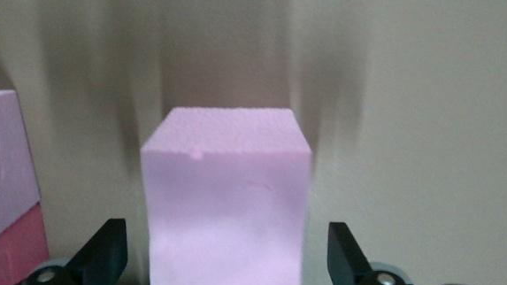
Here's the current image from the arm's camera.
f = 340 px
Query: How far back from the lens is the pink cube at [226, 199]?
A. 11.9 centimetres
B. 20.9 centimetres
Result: A
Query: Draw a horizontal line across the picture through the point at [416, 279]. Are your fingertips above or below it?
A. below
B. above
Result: B
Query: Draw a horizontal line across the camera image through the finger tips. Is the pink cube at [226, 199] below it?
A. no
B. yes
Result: A
